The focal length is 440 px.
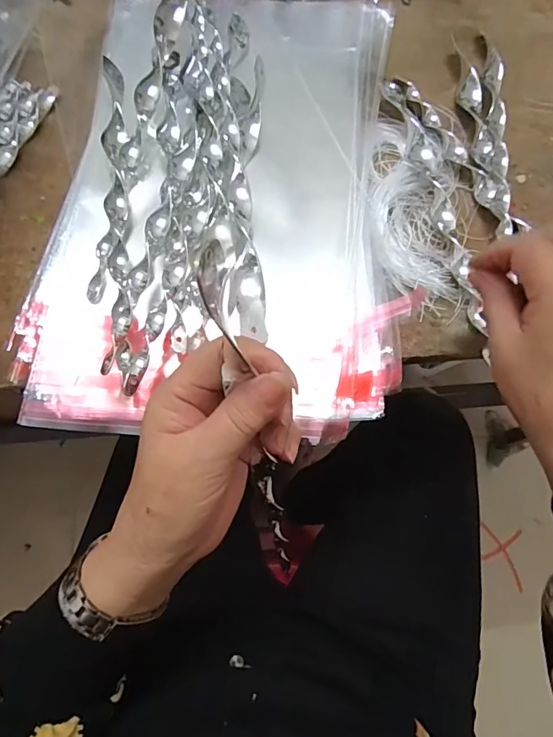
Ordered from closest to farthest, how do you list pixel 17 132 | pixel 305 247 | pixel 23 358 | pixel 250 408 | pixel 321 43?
pixel 250 408, pixel 23 358, pixel 305 247, pixel 17 132, pixel 321 43

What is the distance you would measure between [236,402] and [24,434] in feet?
3.177

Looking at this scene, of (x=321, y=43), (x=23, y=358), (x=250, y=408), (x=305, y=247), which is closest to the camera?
(x=250, y=408)

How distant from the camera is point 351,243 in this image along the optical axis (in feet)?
1.141

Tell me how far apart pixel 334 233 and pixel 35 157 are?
0.867 ft

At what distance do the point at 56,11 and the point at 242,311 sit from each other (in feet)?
1.236

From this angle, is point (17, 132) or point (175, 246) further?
point (17, 132)

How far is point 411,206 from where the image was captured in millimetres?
372

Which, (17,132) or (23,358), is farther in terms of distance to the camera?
(17,132)

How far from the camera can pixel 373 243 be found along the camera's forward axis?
0.353 meters

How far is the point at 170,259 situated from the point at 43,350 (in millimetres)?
109

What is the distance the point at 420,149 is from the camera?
39.3cm

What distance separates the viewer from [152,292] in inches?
12.07

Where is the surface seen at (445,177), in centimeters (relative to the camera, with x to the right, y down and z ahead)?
(14.7, -16.6, 38.6)

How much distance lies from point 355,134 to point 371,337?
0.194 meters

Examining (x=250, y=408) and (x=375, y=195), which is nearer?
(x=250, y=408)

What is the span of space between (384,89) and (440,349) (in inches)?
10.16

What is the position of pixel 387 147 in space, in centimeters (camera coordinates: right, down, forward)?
(9.9, -19.7, 39.6)

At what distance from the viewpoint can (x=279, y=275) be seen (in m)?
0.330

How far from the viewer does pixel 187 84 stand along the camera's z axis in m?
0.381

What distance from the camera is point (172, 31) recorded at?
0.372 meters

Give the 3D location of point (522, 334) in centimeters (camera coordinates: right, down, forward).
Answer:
(13.6, -1.9, 24.6)

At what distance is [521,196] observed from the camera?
0.388 m
